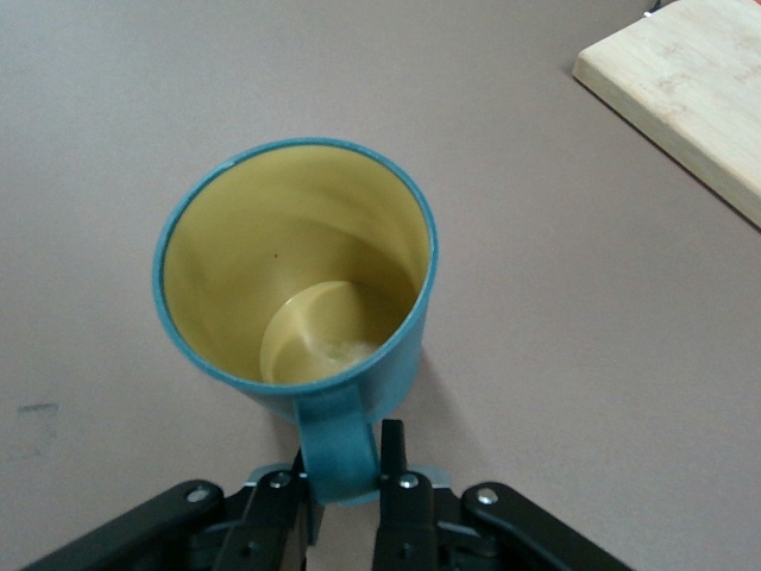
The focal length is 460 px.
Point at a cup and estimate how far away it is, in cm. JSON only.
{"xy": [294, 264], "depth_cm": 19.9}
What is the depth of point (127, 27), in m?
0.343
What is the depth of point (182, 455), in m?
0.204
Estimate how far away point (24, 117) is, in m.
0.308
